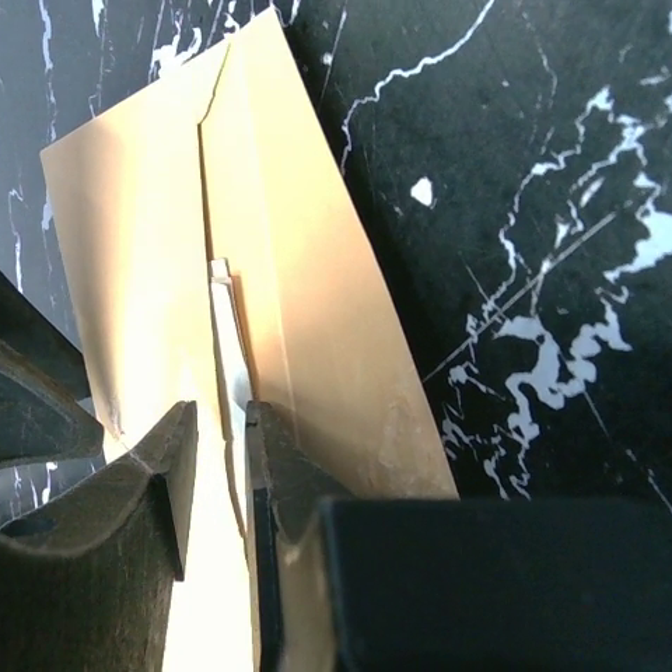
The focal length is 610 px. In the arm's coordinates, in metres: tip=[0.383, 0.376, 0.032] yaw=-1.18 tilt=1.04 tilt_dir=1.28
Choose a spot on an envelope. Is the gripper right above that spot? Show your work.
Envelope: at (192, 181)
Going straight down, the gripper lands at: (230, 409)
Offset right in the picture ~ -0.015 m
Offset up in the picture ~ 0.055 m
Picture right, in the arm's axes = (cos(yaw), sin(yaw)) = (cos(-1.18), sin(-1.18)) = (0.381, -0.925)
Picture up, in the arm's axes = (-sin(yaw), cos(yaw)) = (0.925, 0.381)
Move = offset right * picture right + offset up * picture up = -0.015 * (0.381, -0.925) + 0.055 * (0.925, 0.381) = (0.045, 0.035) m
New position = tip + move = (0.383, 0.376) + (0.045, 0.035) = (0.428, 0.411) m
Length of the move = sqrt(0.045**2 + 0.035**2) = 0.057 m
Lined up (within 0.02 m)? 0.057 >= 0.02, so no
